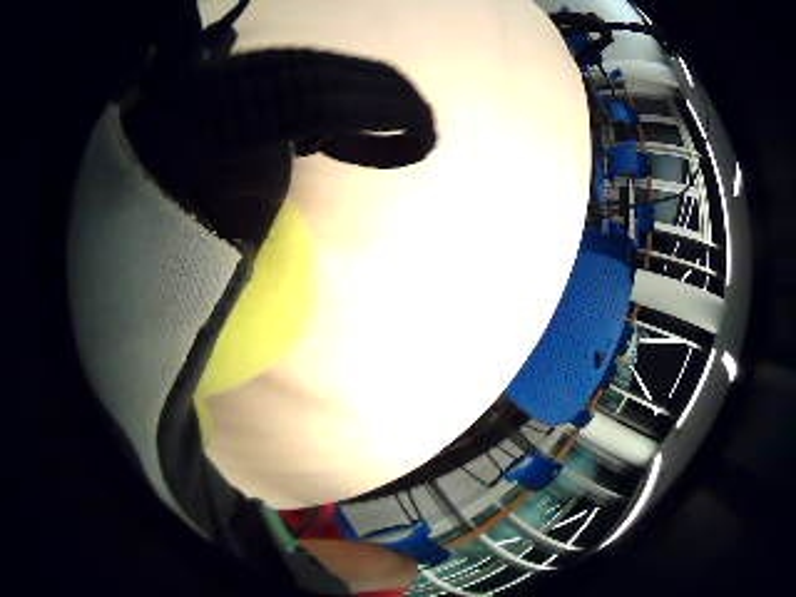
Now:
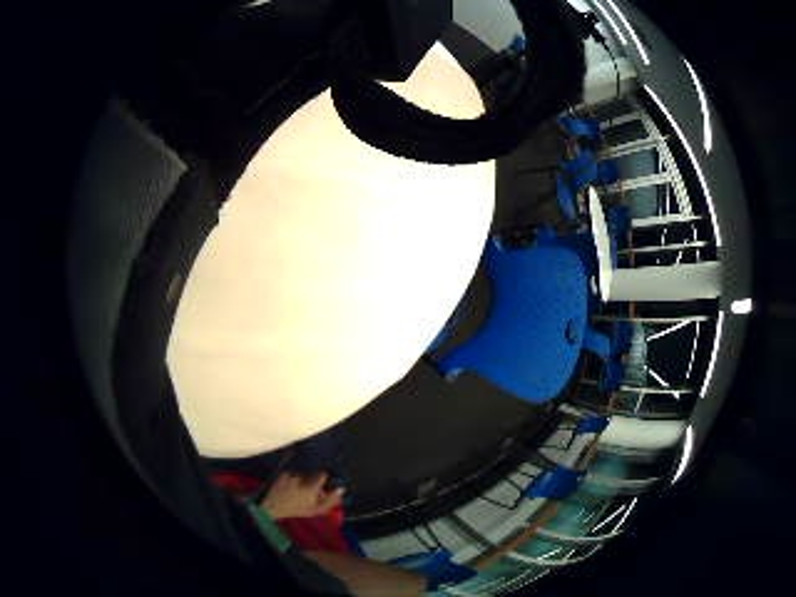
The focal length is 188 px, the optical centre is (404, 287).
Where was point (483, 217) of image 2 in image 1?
[583, 220]
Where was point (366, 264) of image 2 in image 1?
[416, 344]
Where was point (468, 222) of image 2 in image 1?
[574, 229]
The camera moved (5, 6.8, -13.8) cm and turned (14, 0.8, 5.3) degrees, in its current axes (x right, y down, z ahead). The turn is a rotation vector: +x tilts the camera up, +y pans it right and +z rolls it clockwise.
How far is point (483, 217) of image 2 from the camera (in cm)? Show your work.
Same point in image 1: (583, 220)
Lens distortion: too large to triangulate
Depth ≈ 30.1 cm
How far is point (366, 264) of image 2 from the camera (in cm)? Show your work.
Same point in image 1: (416, 344)
Lens distortion: small
Without the rotation = (416, 344) rotated by (-14, -0.8, -5.3) degrees = (423, 398)
Disparity in y = 398 − 264 = 134 px
Pixels from centre = 398 − 287 = 111 px
Depth = (focal length × move down − pixels from centre × move ahead) ÷ disparity = (188 × 6.8 − 111 × (-13.8)) ÷ 134 = (1278.4 − (-1531.8)) ÷ 134 = 2810.2 ÷ 134 = 21.0 cm
